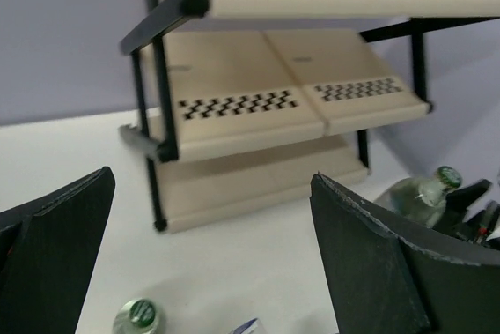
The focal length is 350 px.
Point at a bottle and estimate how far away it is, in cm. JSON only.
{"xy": [139, 325], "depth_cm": 34.9}
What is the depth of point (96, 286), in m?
0.515
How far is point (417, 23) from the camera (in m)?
0.610
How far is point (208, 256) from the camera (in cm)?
58.5
